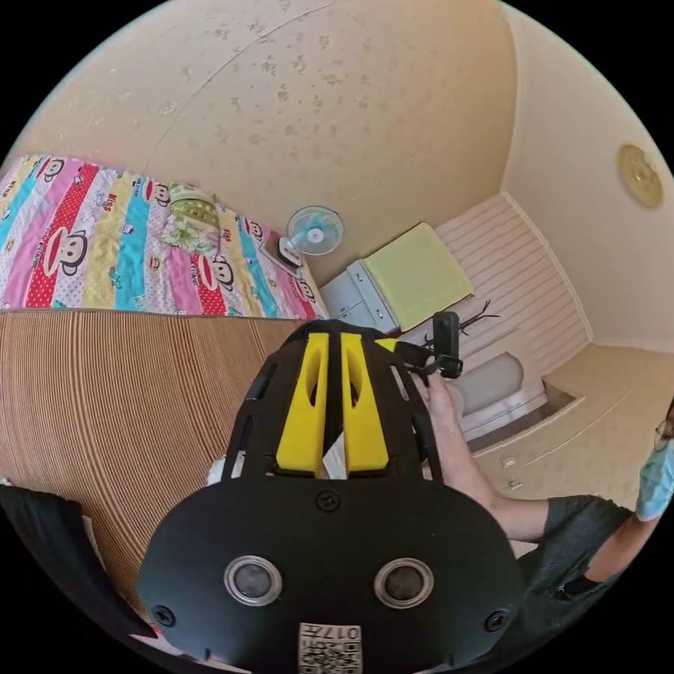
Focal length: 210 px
How much deeper does pixel (435, 218) sit in the image than pixel (209, 383)? No need to be exact.
~1.7 m

Is pixel (473, 433) nearer the camera than pixel (461, 168) is? True or false?
False

What depth would a depth sensor at the camera report for pixel (182, 247)? No need to be exact.
~0.8 m

